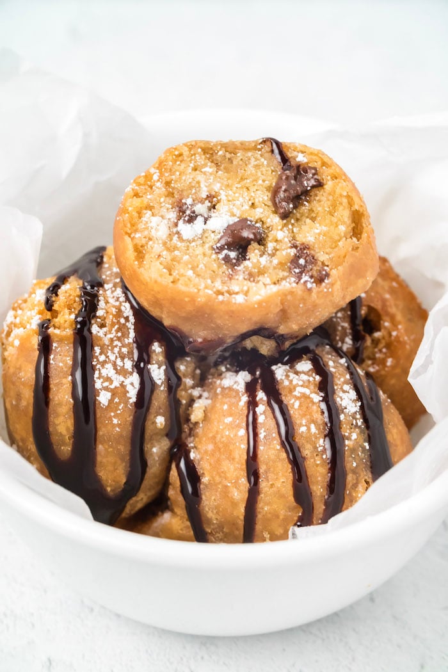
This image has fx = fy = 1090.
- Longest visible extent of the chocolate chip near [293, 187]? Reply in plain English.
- I'd say 10 millimeters.
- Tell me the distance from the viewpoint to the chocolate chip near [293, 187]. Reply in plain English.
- That's 194 millimeters.
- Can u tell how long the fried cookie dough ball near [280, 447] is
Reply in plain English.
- Best guess, 49 millimeters.
